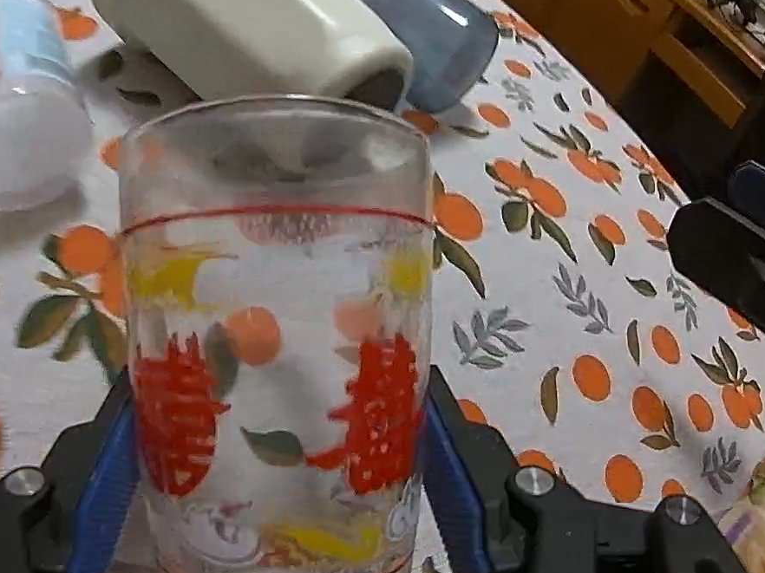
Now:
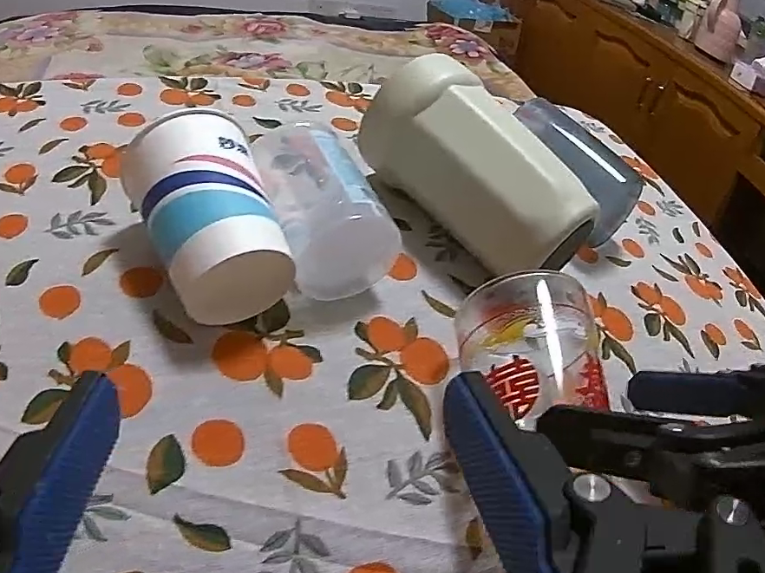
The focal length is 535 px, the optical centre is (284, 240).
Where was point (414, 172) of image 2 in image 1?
[146, 27]
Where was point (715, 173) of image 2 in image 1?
[624, 49]
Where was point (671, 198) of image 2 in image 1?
[556, 61]
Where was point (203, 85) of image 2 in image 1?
out of view
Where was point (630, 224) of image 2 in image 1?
[492, 85]
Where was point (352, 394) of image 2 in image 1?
[22, 340]
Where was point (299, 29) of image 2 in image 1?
out of view
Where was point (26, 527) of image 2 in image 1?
on the gripper
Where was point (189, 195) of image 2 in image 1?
out of view
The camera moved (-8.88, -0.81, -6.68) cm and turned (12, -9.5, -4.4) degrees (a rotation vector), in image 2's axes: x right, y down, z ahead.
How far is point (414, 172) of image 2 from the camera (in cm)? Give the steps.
In image 1: (146, 27)
Lens distortion: too large to triangulate
Depth: about 29.2 cm
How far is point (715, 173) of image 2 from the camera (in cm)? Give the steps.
In image 1: (624, 49)
Lens distortion: too large to triangulate
Depth: about 109.4 cm
